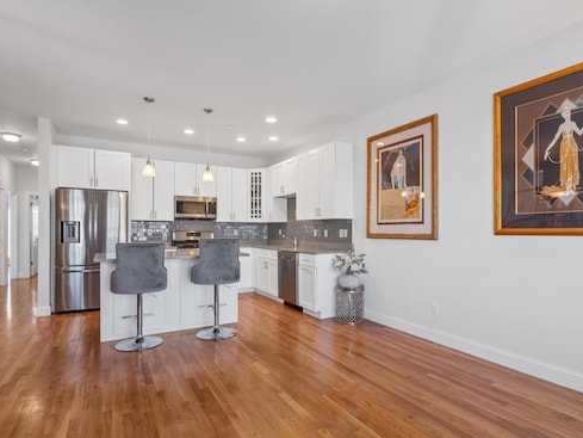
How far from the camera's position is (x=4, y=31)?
273 centimetres

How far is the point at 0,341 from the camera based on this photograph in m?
3.72

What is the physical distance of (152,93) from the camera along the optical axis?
395 centimetres

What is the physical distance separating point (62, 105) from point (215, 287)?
9.58 feet

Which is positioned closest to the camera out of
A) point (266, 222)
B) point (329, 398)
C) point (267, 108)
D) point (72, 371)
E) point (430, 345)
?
point (329, 398)

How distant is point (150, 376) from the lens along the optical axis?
2870 millimetres

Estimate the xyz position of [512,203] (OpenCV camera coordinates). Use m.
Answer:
(1.91, -0.14, 3.00)

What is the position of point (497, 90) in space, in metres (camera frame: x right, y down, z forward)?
(1.86, -1.16, 3.12)

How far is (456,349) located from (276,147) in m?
4.43

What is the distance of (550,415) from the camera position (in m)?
2.23

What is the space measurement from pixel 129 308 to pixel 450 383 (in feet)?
10.4

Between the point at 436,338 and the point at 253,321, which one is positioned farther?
the point at 253,321

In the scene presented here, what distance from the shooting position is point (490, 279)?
316 cm

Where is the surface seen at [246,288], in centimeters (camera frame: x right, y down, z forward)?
(-81, 123, 632)

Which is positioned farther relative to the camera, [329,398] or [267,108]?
[267,108]

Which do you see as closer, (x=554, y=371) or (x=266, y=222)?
(x=554, y=371)

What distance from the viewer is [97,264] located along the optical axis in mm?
5081

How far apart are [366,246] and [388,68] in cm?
222

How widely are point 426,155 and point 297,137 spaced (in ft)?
8.32

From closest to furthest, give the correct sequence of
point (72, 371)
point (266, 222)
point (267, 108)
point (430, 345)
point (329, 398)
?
point (329, 398) → point (72, 371) → point (430, 345) → point (267, 108) → point (266, 222)

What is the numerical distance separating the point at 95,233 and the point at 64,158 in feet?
3.91

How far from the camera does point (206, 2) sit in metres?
2.37

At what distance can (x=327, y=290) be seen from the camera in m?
4.66
